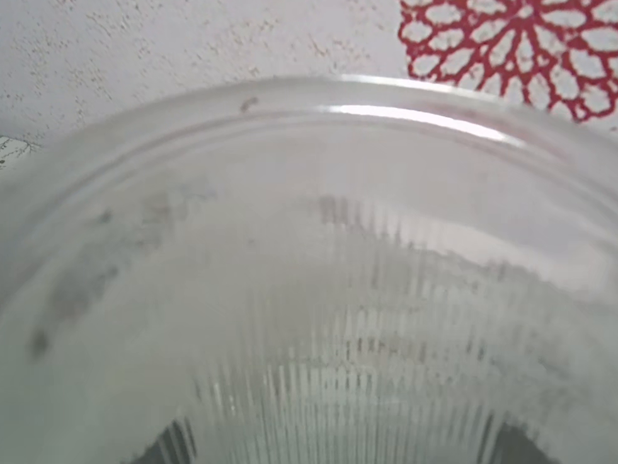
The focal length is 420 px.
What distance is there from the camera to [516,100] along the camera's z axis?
0.291 meters

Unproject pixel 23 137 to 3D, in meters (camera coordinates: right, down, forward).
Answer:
(-0.372, -0.117, 0.582)

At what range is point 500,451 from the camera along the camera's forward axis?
0.109m

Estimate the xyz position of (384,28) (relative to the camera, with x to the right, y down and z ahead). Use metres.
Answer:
(0.058, -0.143, 0.307)

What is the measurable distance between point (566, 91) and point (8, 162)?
21.99 inches

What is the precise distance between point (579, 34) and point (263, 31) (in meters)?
0.236

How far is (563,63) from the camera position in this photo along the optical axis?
0.265m

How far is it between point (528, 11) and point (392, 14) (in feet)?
0.302

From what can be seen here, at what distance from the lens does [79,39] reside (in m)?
0.447

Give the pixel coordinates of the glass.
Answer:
(395, 266)

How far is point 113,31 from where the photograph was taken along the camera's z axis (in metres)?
0.422

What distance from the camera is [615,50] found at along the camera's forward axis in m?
0.248

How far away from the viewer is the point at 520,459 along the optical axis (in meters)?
0.112

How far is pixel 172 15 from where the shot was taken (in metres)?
0.382

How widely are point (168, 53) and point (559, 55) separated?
33.6cm

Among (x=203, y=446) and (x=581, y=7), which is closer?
(x=203, y=446)
